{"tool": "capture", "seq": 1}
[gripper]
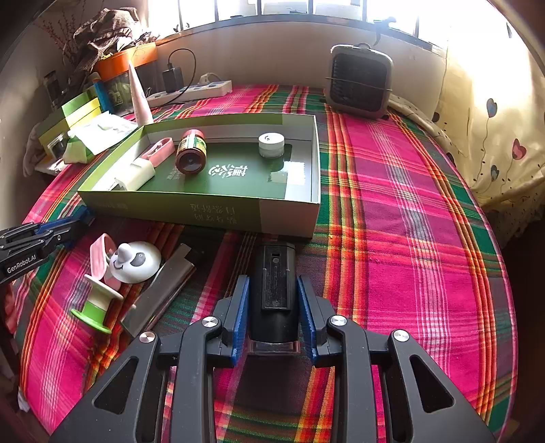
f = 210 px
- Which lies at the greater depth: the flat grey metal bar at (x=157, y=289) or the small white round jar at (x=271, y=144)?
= small white round jar
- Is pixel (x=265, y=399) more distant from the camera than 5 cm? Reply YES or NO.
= YES
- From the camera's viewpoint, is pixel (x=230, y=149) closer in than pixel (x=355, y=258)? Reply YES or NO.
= NO
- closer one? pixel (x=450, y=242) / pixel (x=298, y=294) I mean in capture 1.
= pixel (x=298, y=294)
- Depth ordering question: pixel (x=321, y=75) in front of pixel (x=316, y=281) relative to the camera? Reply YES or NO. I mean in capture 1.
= NO
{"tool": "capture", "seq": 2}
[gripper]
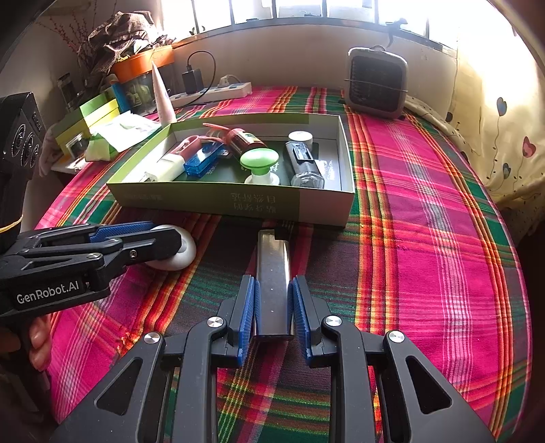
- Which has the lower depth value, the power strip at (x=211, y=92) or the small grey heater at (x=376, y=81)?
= small grey heater
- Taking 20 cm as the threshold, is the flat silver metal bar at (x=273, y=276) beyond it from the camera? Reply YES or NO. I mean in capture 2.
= NO
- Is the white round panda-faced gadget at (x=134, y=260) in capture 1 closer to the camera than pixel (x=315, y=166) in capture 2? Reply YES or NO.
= YES
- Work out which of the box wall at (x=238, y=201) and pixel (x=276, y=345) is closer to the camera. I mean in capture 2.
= pixel (x=276, y=345)
